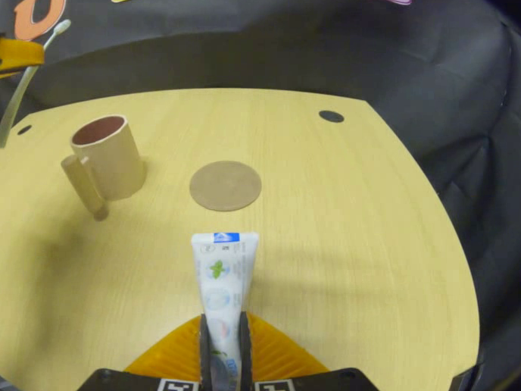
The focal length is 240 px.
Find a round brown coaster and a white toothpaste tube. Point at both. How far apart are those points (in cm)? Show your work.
Round brown coaster: at (226, 185), depth ≈ 30.0 cm
White toothpaste tube: at (223, 271), depth ≈ 13.6 cm
Gap across the image ≈ 7.5 cm
Depth gap = 30.0 − 13.6 = 16.4 cm
Distance = √(gap across the image² + depth gap²) = √(7.5² + 16.4²) = 18.0 cm
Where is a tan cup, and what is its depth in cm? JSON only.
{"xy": [107, 157], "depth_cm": 23.8}
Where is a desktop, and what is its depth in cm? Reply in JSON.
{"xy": [350, 248], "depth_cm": 23.6}
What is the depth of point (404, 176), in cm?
31.5
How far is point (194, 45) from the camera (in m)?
0.443
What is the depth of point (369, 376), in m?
0.142
